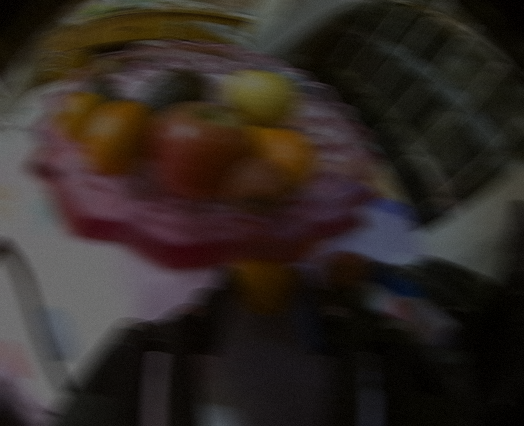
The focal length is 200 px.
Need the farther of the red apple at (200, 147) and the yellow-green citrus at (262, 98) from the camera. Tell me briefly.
Farther: the yellow-green citrus
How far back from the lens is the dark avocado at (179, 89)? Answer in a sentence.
The camera is 13.3 centimeters from the dark avocado at (179, 89).
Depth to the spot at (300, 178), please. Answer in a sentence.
The depth is 11.8 centimeters.
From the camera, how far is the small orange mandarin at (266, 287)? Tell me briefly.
9.9 centimeters, roughly.
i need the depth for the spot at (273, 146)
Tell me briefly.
Close to 11.4 centimeters.
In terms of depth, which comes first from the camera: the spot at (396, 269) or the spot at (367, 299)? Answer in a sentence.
The spot at (396, 269) is in front.
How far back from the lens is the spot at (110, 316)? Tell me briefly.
Depth: 8.9 centimeters.
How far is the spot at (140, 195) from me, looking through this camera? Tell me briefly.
9.9 centimeters.
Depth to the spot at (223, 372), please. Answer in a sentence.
It's 9.8 centimeters away.
